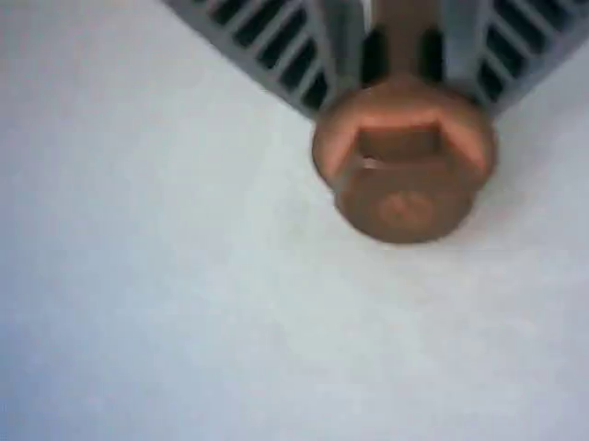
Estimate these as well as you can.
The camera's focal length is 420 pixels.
**Is pixel column 569, row 391 nearer than 0.35 meters to the camera or not?**
yep

**Find out if pixel column 583, row 388 is farther than 0.4 meters from the camera**
nope

**Range to pixel column 449, row 316? (Unit: meters) Digits only.**
0.183

**Distance, pixel column 449, row 316 to pixel column 583, row 388? (Unit: meters) Digits only.**
0.067

